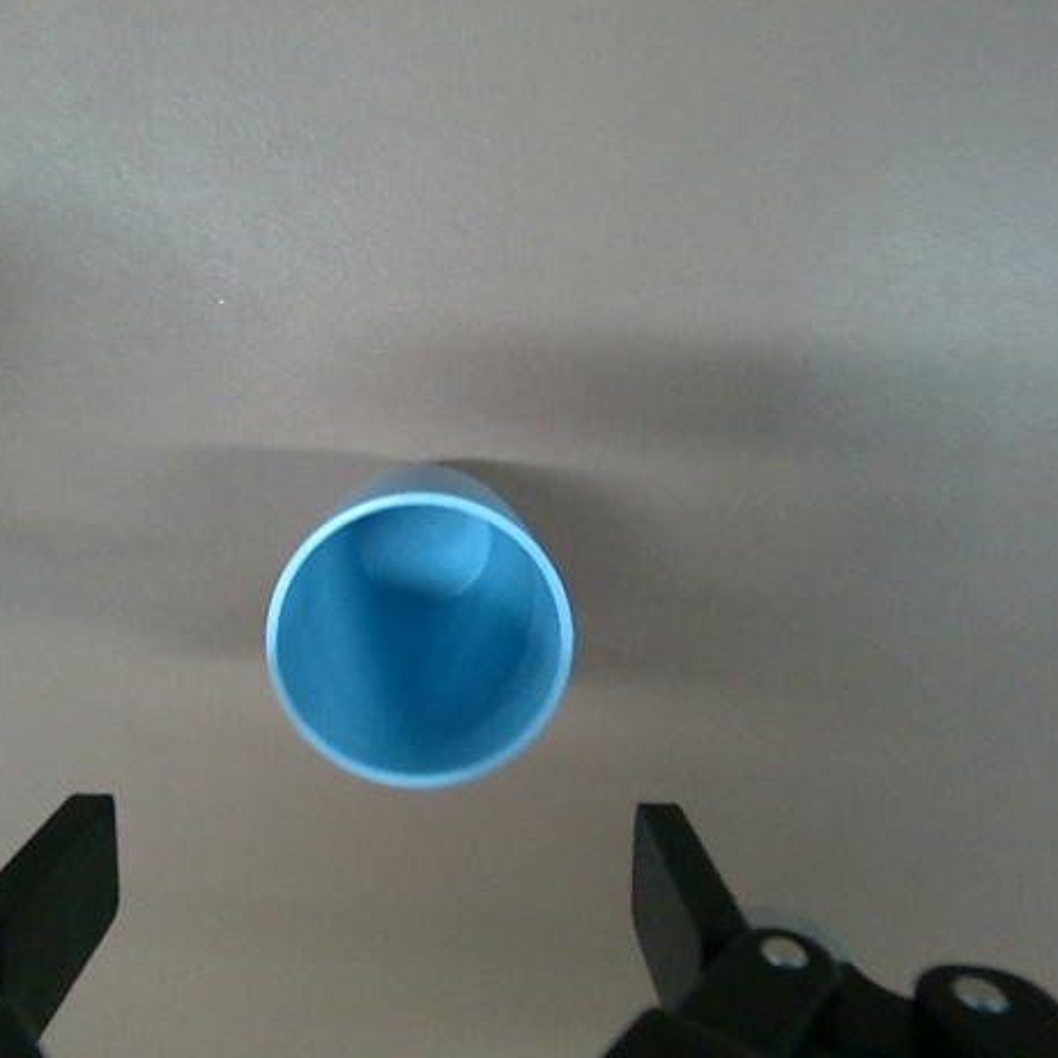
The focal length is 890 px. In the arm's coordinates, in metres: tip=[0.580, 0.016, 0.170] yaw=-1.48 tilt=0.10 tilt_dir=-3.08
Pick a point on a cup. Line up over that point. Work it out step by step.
Cup: pixel (417, 619)
Where the gripper would land: (406, 596)
Gap right in the picture ≈ 0.004 m
Gap up in the picture ≈ -0.008 m
Picture right, in the arm's axes = (cos(yaw), sin(yaw)) = (cos(-1.48), sin(-1.48)) = (0.091, -0.996)
Picture up, in the arm's axes = (-sin(yaw), cos(yaw)) = (0.996, 0.091)
Move = gap right × picture right + gap up × picture up = 0.004 × (0.091, -0.996) + (-0.008) × (0.996, 0.091) = (-0.008, -0.005) m
Goal = tip + move = (0.580, 0.016) + (-0.008, -0.005) = (0.572, 0.011) m
Length of the move = √((-0.008)² + (-0.005)²) = 0.009 m
Lined up before the move (within 0.02 m)? 0.009 < 0.02, so yes
